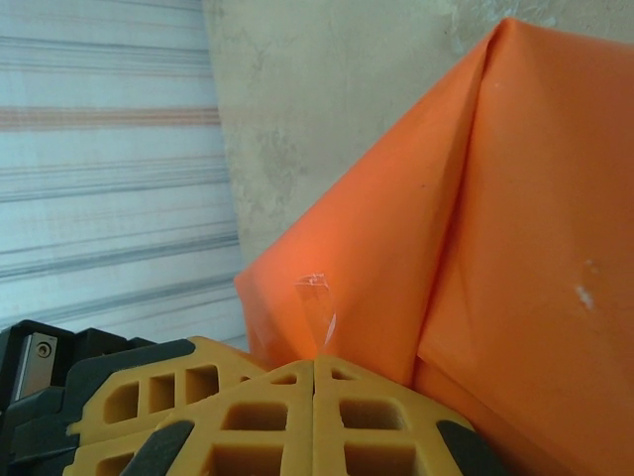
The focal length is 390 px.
- The spot at x=370, y=406: less than 14 cm from camera?
- Yep
- The spot at x=105, y=180 nearer to the lens than the spot at x=381, y=442?
- Nope
- Which one is less deep in the scene, the spot at x=222, y=32 or the spot at x=292, y=28? Reply in plain English.
- The spot at x=222, y=32 and the spot at x=292, y=28 differ in depth, and the closer of them is the spot at x=292, y=28.
- does the spot at x=400, y=331 sit closer to the lens than the spot at x=105, y=258 does
- Yep
- Calculate the distance from the spot at x=292, y=28 to the spot at x=105, y=180. Reply in plain English.
- The Euclidean distance from the spot at x=292, y=28 to the spot at x=105, y=180 measures 40.4 cm.
